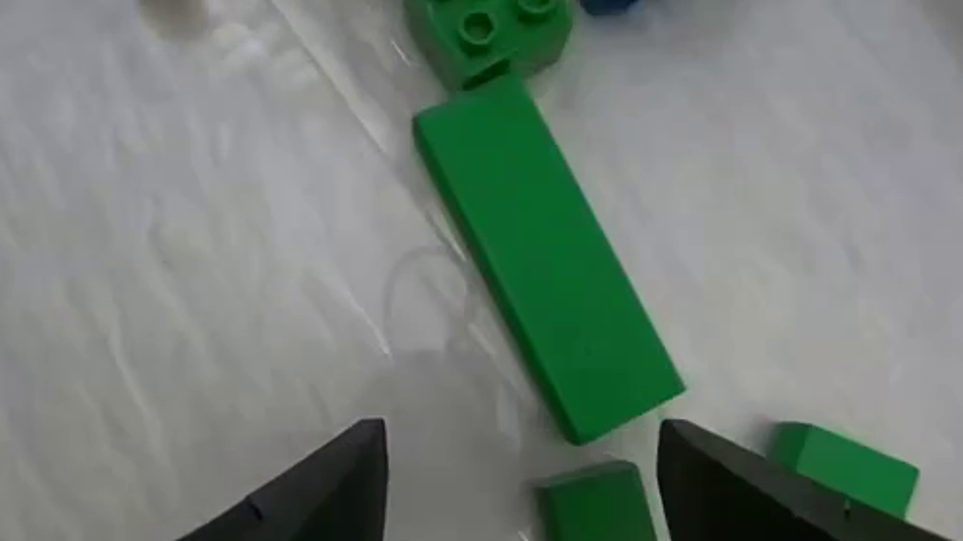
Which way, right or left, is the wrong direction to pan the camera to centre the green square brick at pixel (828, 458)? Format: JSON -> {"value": "left"}
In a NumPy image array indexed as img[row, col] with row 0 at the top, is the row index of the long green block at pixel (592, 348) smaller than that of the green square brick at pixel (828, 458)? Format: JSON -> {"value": "yes"}
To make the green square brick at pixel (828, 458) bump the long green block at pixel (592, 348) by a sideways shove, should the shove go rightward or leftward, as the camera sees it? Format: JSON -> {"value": "leftward"}
